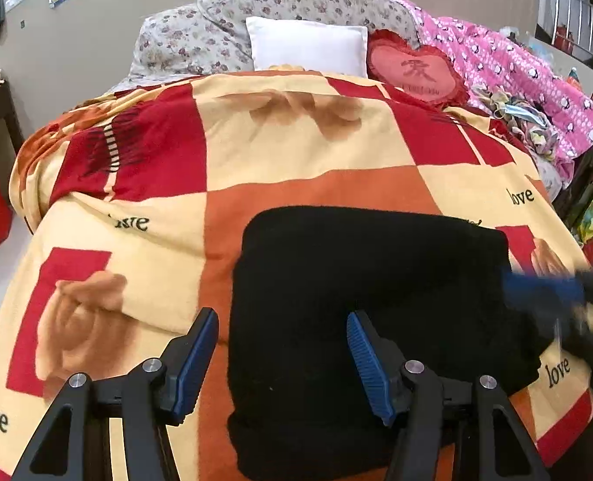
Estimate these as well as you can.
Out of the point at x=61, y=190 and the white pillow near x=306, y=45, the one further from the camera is the white pillow near x=306, y=45.
